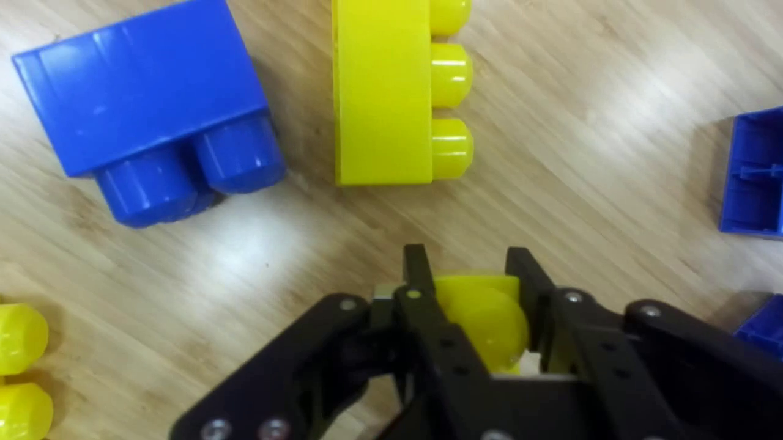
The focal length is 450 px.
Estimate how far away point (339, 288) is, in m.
0.209
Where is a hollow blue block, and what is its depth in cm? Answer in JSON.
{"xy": [755, 174], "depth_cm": 22.6}
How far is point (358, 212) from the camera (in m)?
0.208
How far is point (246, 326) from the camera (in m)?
0.203
